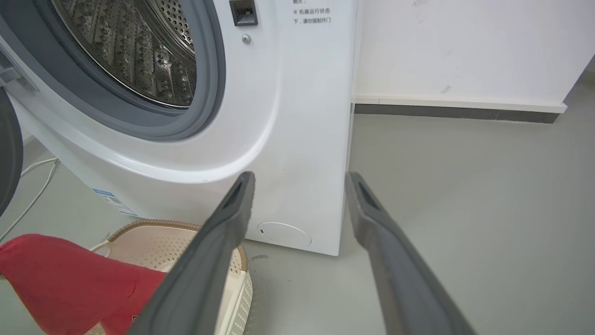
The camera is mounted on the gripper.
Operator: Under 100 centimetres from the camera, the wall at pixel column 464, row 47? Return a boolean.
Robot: True
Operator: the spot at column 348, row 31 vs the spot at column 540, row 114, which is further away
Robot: The spot at column 540, row 114
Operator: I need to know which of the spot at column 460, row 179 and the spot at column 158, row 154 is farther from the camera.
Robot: The spot at column 460, row 179
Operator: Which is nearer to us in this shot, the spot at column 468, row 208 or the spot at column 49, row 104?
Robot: The spot at column 49, row 104
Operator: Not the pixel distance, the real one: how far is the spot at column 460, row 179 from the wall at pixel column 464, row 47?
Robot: Approximately 39.2 centimetres
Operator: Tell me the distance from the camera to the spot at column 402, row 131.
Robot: Approximately 80.1 centimetres
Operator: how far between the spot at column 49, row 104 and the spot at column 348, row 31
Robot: Approximately 50.8 centimetres
